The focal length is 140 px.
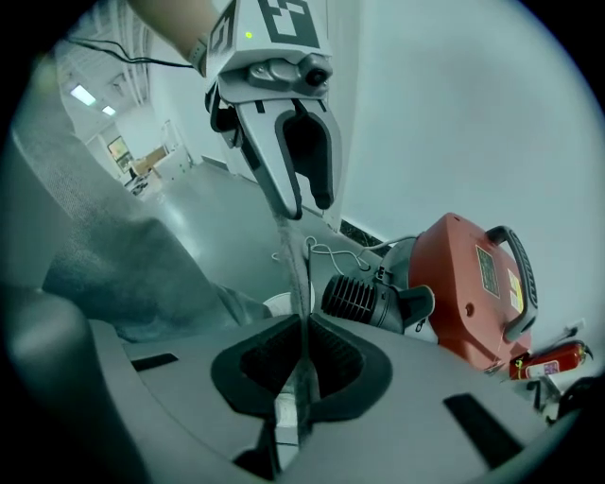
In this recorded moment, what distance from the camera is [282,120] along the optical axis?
3.86 inches

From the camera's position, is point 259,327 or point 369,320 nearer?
point 259,327

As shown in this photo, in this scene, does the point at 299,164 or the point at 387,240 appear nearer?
the point at 299,164

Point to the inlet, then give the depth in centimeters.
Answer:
[364, 300], 14.6 centimeters

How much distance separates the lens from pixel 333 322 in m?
0.09

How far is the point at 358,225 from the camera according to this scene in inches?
24.25

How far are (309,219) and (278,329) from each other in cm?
68.2

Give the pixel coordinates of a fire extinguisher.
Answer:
(548, 365)

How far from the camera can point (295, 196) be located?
0.397 feet

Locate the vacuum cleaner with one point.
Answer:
[477, 285]

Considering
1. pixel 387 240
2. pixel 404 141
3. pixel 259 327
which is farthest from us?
pixel 387 240

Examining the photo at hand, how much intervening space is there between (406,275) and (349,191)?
0.44 m

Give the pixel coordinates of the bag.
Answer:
(105, 245)

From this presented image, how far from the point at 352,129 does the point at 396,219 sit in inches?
14.01

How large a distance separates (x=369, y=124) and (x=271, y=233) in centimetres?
59.5

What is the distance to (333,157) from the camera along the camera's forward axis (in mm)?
136

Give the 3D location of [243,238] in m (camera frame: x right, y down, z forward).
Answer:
(-0.318, -0.032, 0.700)

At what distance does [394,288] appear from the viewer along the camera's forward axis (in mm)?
152

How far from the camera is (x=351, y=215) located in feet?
1.97

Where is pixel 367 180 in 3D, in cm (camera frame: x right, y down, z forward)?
(21.8, -22.7, 45.1)

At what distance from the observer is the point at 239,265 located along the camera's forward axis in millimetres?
628
